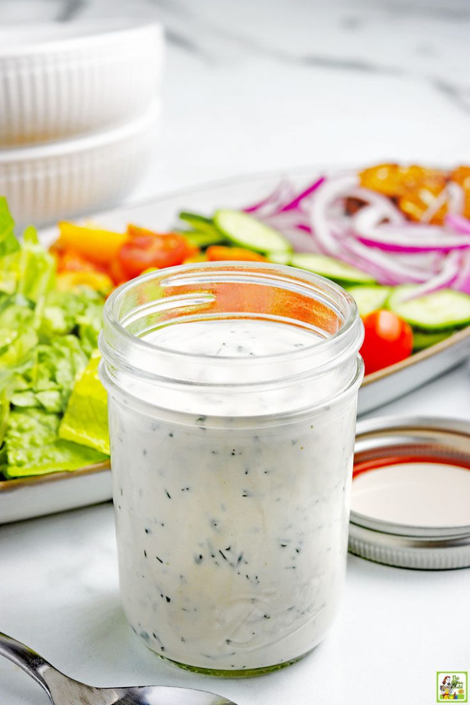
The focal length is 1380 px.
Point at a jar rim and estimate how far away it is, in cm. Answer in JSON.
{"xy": [250, 270], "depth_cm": 42.0}
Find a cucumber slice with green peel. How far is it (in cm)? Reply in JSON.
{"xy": [331, 268], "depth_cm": 60.4}
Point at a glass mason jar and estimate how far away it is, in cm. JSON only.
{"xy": [230, 459], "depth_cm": 37.7}
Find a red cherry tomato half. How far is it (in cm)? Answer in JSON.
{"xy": [151, 252], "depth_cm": 59.0}
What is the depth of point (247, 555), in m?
0.39
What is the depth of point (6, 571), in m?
0.45
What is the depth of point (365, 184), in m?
0.69
